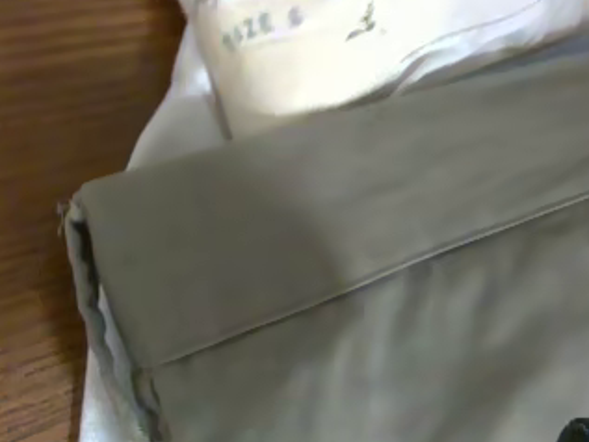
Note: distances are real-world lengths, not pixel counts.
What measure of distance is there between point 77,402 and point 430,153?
0.09 m

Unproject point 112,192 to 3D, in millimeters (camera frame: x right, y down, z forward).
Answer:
(-35, -6, 114)

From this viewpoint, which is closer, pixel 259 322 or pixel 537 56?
pixel 259 322

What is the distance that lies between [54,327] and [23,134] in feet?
0.14

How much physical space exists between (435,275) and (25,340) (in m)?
0.09

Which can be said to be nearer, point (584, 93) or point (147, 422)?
point (147, 422)

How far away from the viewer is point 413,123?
13.8 centimetres

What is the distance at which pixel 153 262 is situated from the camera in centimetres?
11.3

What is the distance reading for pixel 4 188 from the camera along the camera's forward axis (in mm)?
122

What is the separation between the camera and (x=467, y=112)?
144 millimetres

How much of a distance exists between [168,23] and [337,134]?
0.05m

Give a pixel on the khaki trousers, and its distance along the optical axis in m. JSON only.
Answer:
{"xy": [480, 322], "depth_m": 0.136}

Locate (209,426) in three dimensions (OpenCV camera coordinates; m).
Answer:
(-0.016, 0.038, 0.110)

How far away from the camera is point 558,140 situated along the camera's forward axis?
15.2 centimetres

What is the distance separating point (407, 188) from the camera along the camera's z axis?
13.5 centimetres

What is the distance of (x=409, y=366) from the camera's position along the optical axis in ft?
0.43

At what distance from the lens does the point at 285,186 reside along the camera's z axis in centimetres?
12.4
